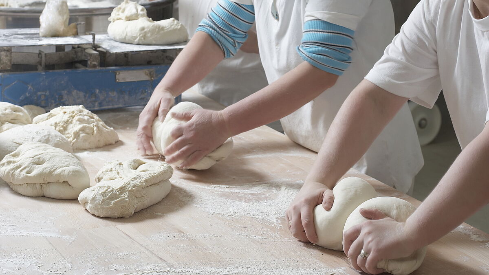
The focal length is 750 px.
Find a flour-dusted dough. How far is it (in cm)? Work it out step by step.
Position in the image: (127, 188)
Edges: (81, 203), (172, 172)
Span in pixels = √((172 − 81)² + (203 − 172)²) = 96 px
Actual span ≈ 23.0 cm
Distance = focal length × actual span / span in pixels = 750 × 23.0 / 96 = 179.7 cm
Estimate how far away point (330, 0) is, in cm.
195.3
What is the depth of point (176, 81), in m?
2.320
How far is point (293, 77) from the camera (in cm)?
202.6
